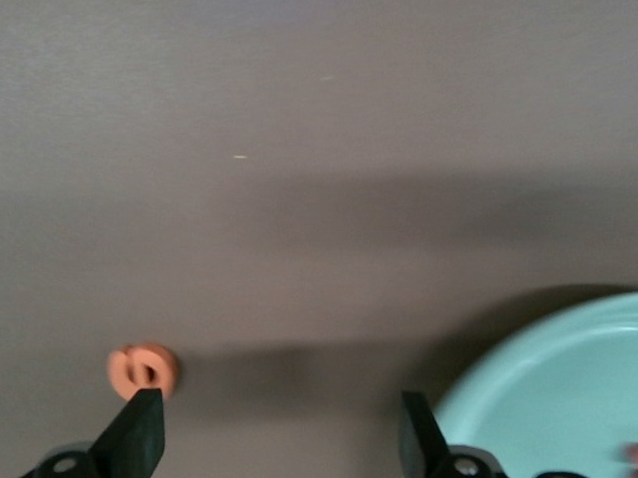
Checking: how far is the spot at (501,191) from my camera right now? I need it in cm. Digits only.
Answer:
19.5
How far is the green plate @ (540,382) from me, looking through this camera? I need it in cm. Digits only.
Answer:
20.5
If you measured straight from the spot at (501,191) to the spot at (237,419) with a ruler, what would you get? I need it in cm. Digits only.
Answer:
15.0
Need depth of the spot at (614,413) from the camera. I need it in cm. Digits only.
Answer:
21.1
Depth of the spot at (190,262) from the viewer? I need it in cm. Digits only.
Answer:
20.1
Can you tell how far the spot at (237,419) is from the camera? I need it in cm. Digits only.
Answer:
21.7
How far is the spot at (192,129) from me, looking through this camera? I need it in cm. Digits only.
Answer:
18.9
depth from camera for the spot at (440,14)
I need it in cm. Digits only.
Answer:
18.1
